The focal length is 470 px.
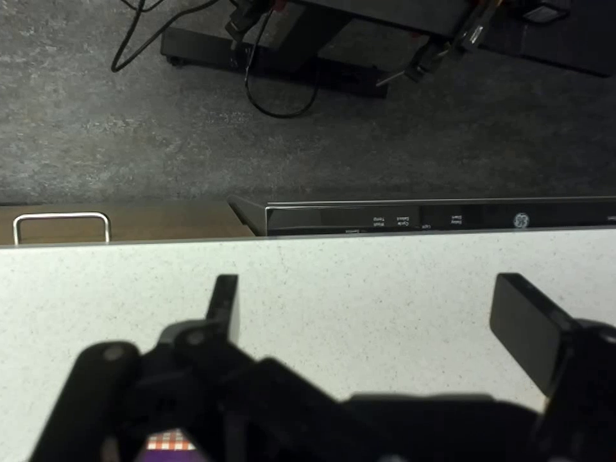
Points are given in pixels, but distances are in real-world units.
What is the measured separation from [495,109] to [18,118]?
4.452ft

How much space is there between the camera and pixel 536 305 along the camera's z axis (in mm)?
139

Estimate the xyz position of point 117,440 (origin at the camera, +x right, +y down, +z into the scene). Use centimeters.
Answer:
(-3.5, 3.9, 8.4)

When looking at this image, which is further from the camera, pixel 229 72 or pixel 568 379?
pixel 229 72

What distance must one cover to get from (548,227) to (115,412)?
56.9cm

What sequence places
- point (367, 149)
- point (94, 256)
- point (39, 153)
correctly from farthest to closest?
point (367, 149), point (39, 153), point (94, 256)

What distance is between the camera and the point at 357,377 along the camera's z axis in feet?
1.691

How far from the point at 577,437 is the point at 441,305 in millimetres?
459

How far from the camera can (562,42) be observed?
22.28 inches

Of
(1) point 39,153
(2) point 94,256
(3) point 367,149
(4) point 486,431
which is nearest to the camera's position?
(4) point 486,431

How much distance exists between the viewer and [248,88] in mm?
1292

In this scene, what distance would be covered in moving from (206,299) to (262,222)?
4.89 inches

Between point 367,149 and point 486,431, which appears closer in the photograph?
point 486,431

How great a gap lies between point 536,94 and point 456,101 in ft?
0.854

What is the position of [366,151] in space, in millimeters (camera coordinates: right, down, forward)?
(168, -235, 1399)

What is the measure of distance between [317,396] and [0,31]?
1425mm

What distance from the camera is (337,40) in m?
1.309

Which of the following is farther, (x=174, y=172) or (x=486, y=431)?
(x=174, y=172)

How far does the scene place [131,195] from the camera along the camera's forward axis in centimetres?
128.2

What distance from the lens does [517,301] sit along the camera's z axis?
0.486 ft

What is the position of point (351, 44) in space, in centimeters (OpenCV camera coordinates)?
(11.8, -51.7, 131.9)

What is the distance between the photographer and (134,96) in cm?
124.1

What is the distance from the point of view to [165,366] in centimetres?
11.0
